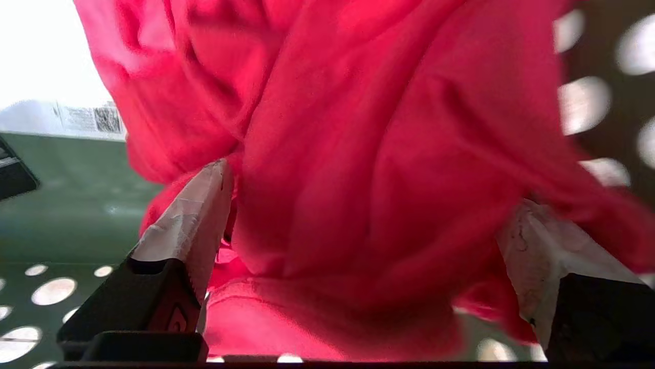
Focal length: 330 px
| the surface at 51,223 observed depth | 20.7 centimetres |
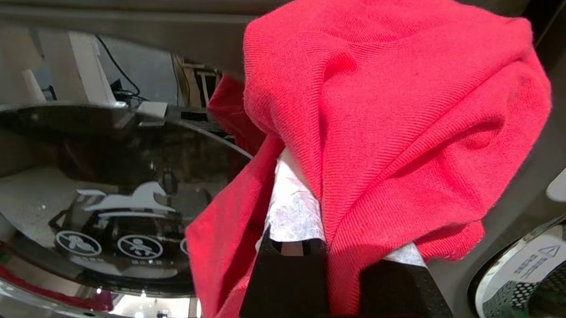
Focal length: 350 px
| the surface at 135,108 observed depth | 28.4 centimetres |
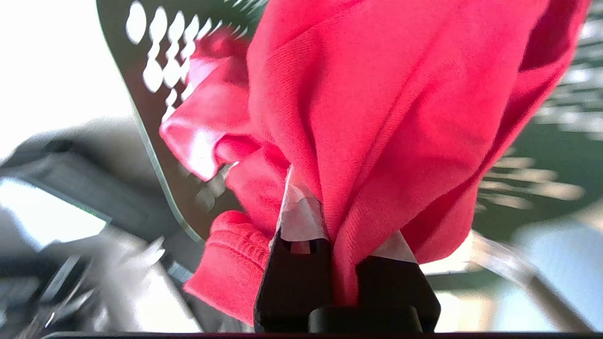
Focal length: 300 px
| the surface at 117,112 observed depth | 50.5 centimetres |
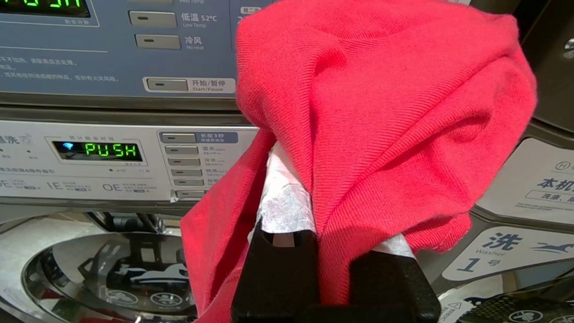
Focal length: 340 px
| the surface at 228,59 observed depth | 22.5 centimetres |
